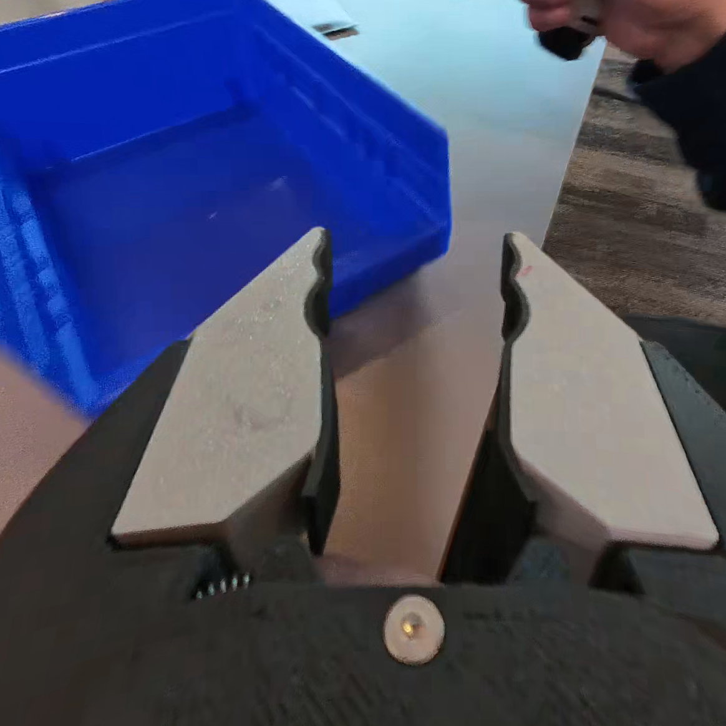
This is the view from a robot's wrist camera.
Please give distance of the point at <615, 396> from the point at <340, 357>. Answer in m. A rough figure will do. 0.23 meters
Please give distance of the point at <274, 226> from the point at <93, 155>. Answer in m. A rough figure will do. 0.18 meters
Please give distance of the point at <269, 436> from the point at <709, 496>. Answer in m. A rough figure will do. 0.06 meters
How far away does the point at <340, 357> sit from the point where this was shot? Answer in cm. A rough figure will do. 30 centimeters
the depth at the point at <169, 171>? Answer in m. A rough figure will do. 0.40 meters
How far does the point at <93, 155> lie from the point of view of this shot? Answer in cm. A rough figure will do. 42 centimeters
